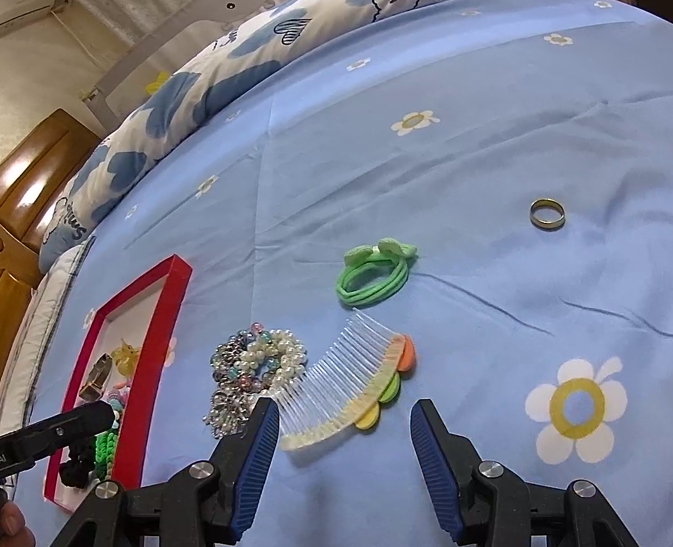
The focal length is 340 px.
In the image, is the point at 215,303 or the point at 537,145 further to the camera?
the point at 215,303

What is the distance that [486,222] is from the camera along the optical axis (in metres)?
0.201

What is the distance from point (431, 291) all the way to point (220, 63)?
2.903 feet

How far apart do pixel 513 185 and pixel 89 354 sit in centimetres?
54.1

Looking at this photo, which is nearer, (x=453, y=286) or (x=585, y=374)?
(x=585, y=374)

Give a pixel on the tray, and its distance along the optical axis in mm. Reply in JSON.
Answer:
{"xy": [170, 321], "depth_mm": 306}

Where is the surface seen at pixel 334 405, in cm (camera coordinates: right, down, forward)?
(-0.1, 7.1, 17.0)

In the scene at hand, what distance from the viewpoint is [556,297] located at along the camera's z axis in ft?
0.478

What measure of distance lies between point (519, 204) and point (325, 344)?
0.157 metres

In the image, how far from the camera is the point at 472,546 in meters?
0.092

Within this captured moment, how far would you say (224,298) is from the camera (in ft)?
0.956

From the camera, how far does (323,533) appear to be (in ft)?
0.413

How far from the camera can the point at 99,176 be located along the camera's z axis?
32.63 inches

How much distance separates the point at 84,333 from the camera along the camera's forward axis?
465mm

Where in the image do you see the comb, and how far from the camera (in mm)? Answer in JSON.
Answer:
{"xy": [339, 397], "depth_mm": 172}

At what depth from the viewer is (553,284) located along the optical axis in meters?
0.151

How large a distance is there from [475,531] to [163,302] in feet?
1.079

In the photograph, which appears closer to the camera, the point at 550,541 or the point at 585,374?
the point at 550,541

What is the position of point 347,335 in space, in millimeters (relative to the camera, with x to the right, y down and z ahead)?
(7, 37, 199)
